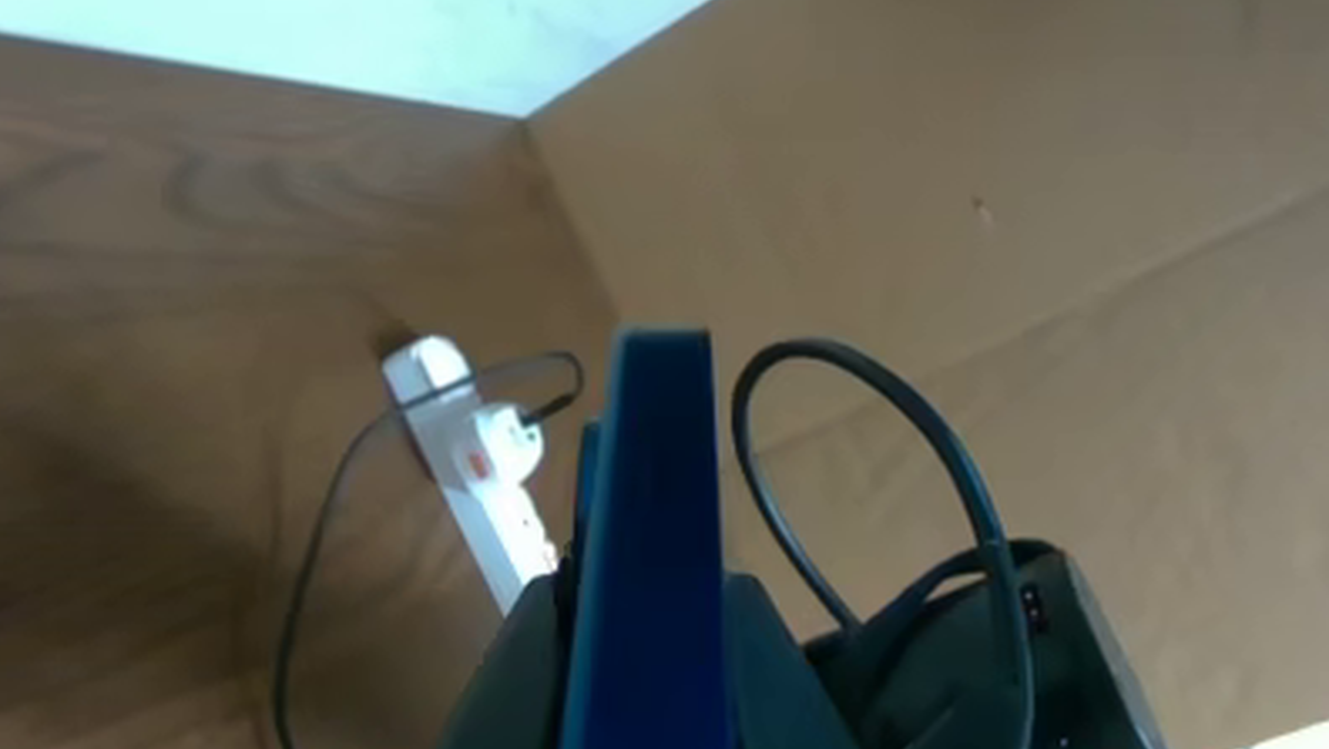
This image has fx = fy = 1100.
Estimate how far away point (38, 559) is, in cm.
42.2
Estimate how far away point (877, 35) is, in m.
0.992
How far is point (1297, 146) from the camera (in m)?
0.870
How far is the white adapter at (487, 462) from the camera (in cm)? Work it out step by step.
Physical size: about 6.8 cm
Edges: (441, 487), (539, 436)
Size in pixels = sqrt((539 - 441)^2 + (487 - 436)^2) = 110 px
Depth = focal length * physical size / size in pixels = 1100 * 6.8 / 110 = 68.0 cm
